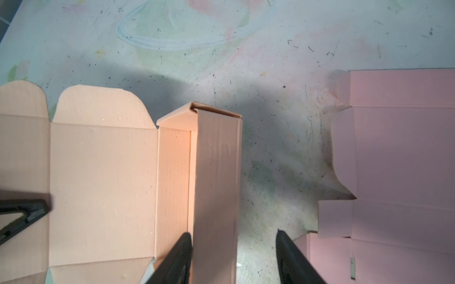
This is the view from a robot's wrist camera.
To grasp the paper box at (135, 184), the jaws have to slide left.
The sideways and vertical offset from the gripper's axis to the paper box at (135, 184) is 106 millimeters to the left and 27 millimeters down.
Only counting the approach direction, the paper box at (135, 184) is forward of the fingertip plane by 83 millimeters.
